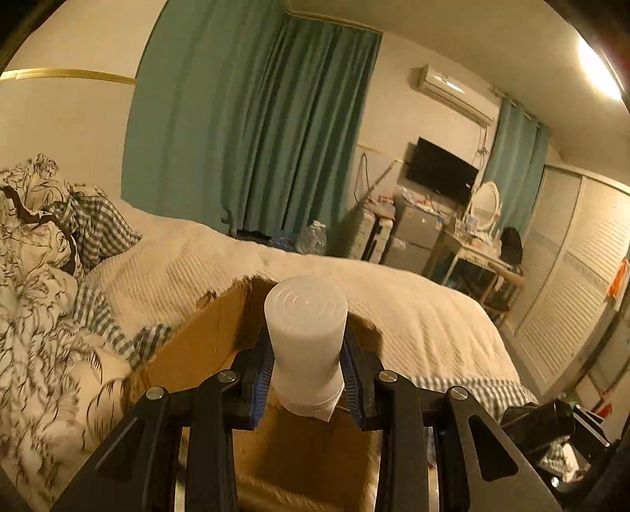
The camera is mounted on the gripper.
toward the white plastic bottle, the camera-relative depth direction for the open cardboard box seen at (205, 347): closer
If the robot picked up the open cardboard box seen at (205, 347), it would carry it to the white plastic bottle by moving it to the right in the frame.
